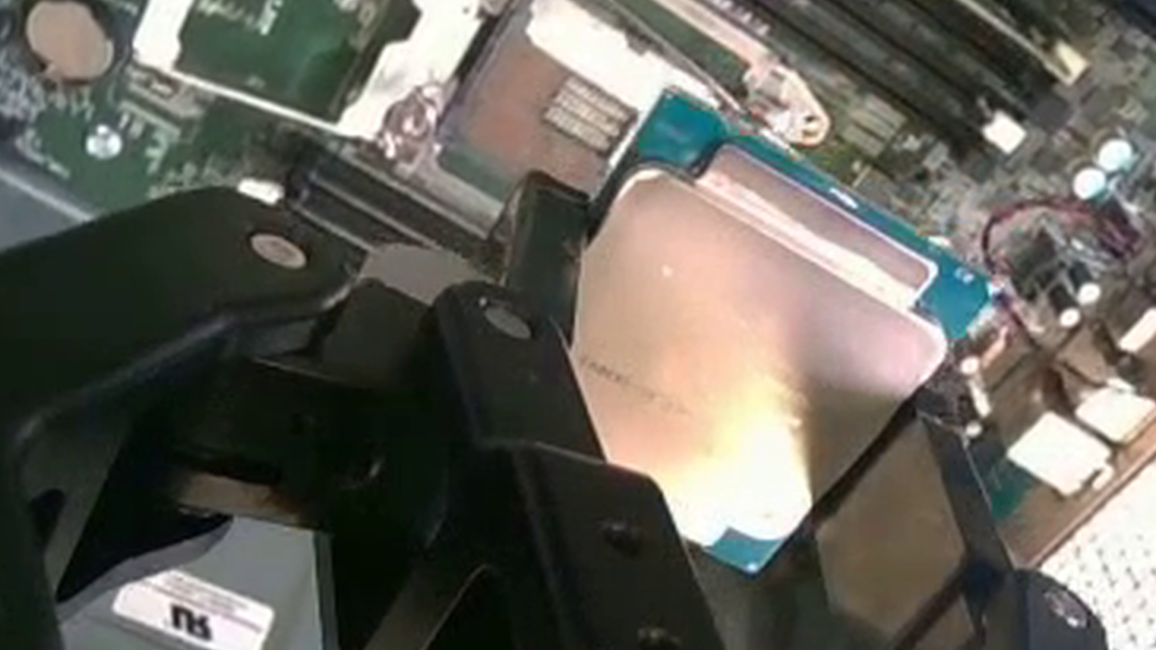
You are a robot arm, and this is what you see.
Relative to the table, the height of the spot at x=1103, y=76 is 0 millimetres.
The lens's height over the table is 286 millimetres.
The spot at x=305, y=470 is 206 millimetres above the table.
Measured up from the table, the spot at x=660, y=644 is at 231 millimetres.
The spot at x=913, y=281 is 169 millimetres above the table.
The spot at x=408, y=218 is 0 millimetres above the table.
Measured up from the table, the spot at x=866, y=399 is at 170 millimetres.
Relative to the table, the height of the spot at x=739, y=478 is 170 millimetres.
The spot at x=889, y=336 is 170 millimetres above the table.
